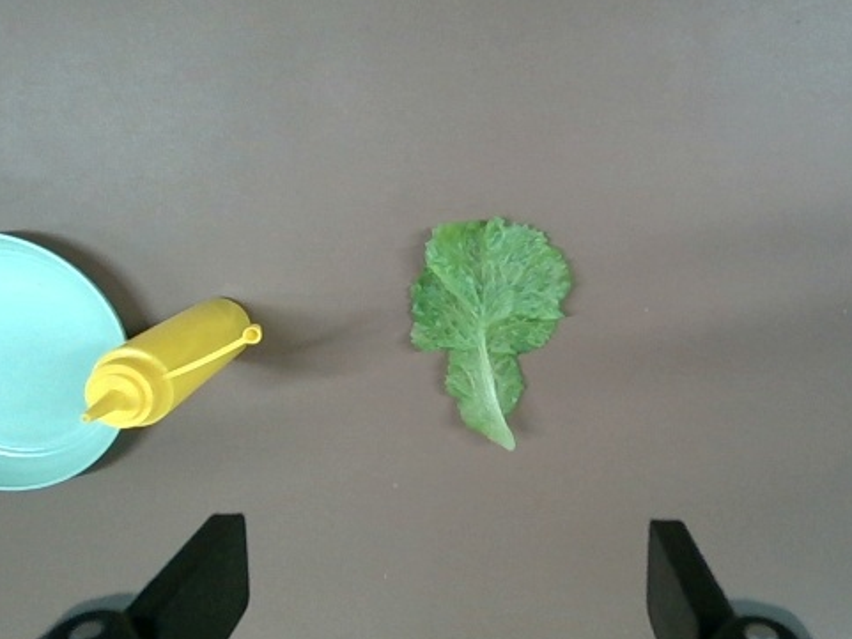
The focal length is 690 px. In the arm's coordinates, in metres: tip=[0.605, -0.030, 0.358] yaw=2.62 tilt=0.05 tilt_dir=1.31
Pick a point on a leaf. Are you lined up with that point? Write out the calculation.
Leaf: pixel (491, 284)
Where the gripper would land: (472, 290)
Error right in the image ≈ 0.013 m
Error up in the image ≈ 0.003 m
Image right, in the arm's axes = (cos(yaw), sin(yaw)) = (cos(2.62), sin(2.62)) = (-0.867, 0.498)
Image up, in the arm's axes = (-sin(yaw), cos(yaw)) = (-0.498, -0.867)
Move = error right * image right + error up * image up = 0.013 * (-0.867, 0.498) + 0.003 * (-0.498, -0.867) = (-0.013, 0.004) m
Target = tip + move = (0.605, -0.030) + (-0.013, 0.004) = (0.592, -0.026) m
Distance to move = sqrt((-0.013)^2 + 0.004^2) = 0.014 m
Lined up (within 0.02 m)? 0.014 < 0.02, so yes
